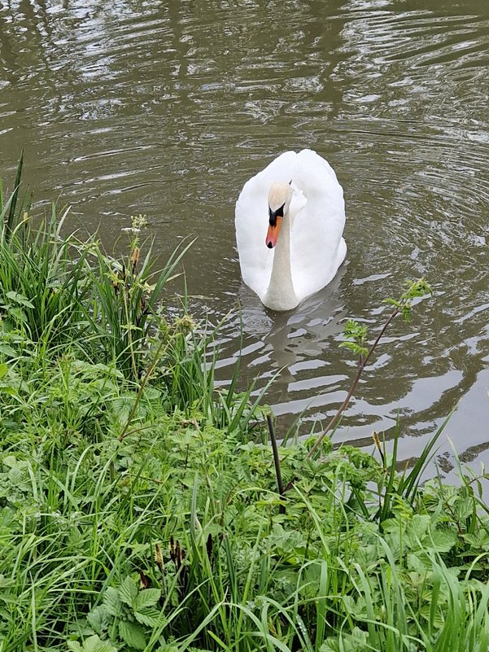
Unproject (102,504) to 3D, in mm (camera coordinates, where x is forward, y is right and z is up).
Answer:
(3034, -453, -567)

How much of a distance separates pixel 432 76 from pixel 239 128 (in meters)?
1.91

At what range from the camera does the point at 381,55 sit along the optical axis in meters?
9.10

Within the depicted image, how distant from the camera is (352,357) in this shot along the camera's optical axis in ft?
17.3

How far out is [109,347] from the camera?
417cm

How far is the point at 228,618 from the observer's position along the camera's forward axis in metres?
2.60

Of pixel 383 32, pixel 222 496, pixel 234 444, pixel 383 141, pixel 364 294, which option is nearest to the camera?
pixel 222 496

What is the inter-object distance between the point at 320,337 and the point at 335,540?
9.19ft

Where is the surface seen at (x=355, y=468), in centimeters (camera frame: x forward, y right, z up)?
(337, 39, -50)

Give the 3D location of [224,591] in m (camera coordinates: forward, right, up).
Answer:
(2.62, -0.05, -0.73)

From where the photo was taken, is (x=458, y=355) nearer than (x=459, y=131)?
Yes

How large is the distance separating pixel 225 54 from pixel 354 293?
165 inches

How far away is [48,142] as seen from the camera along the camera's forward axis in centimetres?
783

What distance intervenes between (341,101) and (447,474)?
4830mm

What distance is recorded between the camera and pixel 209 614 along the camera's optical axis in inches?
96.5

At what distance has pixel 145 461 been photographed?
310 cm

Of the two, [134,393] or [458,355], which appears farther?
[458,355]

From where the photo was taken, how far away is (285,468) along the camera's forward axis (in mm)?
3301

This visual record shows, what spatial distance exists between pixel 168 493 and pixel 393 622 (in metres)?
0.89

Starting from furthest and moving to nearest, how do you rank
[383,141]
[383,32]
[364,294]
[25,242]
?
[383,32]
[383,141]
[364,294]
[25,242]

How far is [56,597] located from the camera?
261 centimetres

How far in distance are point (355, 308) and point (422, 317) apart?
0.49 metres
